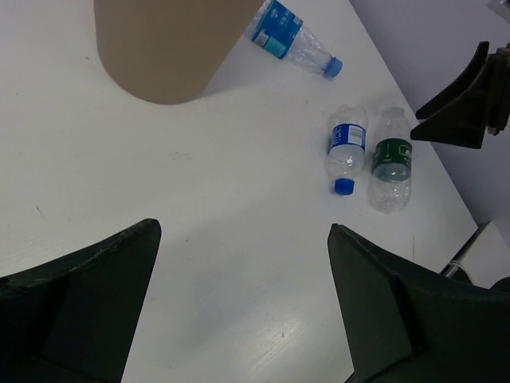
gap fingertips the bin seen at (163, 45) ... 25.2 cm
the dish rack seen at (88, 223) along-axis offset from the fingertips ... no dish rack in this image
